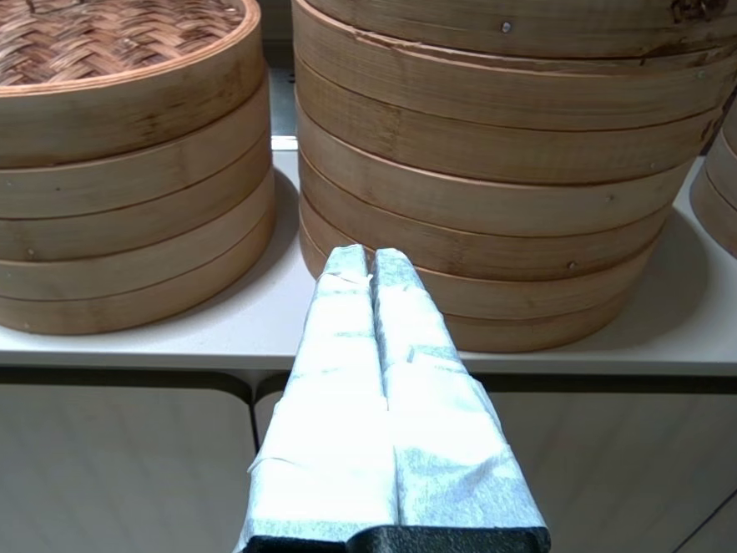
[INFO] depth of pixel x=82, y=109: 0.275m
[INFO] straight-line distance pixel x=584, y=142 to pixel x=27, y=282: 0.346m
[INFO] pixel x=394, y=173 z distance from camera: 0.322m
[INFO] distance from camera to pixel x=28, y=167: 0.288m
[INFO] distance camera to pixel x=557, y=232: 0.326m
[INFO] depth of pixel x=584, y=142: 0.287m
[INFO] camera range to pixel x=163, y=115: 0.300m
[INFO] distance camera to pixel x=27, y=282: 0.337m
